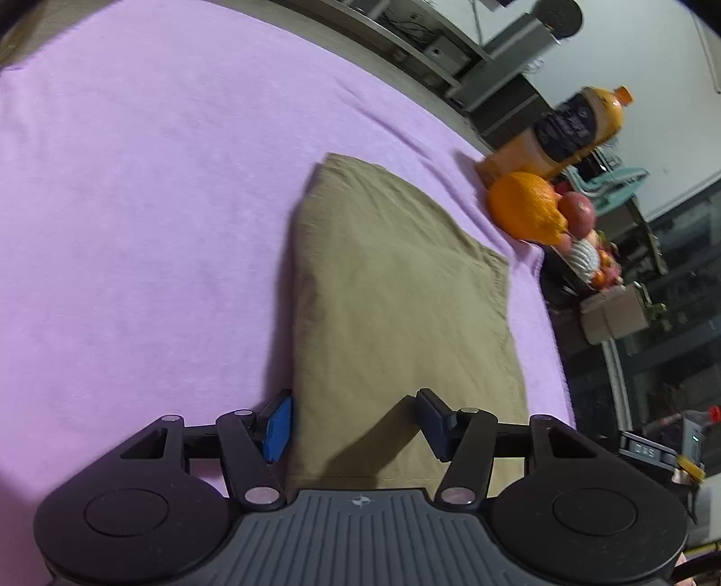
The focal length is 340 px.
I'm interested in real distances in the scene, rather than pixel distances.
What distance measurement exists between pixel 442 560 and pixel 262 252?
174 mm

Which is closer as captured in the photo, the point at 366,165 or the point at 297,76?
the point at 366,165

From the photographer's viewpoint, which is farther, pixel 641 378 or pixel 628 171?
pixel 641 378

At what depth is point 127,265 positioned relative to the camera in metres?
0.132

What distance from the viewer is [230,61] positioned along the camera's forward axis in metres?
0.233

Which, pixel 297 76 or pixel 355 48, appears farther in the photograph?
pixel 355 48

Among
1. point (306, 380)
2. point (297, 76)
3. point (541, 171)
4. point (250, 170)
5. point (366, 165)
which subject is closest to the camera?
point (306, 380)

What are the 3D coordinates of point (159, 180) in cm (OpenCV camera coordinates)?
(-11.7, -7.9, 15.6)

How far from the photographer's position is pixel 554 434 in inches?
3.15

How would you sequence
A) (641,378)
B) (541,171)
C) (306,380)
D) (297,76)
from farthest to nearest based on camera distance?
1. (641,378)
2. (541,171)
3. (297,76)
4. (306,380)

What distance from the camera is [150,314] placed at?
132mm

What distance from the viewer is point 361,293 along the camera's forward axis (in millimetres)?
174

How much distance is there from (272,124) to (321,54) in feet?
0.741

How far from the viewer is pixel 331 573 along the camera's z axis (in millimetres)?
42

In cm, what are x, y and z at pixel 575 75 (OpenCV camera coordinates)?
(160.6, -183.1, 163.6)

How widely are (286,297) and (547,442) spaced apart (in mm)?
148

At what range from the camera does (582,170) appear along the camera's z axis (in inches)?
77.35

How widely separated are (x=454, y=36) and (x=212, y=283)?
7.865 feet

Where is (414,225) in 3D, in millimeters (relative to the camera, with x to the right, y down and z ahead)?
(37, -66, 231)

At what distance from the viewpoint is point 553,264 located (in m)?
0.488

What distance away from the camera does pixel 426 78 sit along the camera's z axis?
6.125 ft

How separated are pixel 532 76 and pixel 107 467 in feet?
9.146

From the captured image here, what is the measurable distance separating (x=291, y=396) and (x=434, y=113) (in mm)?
2044
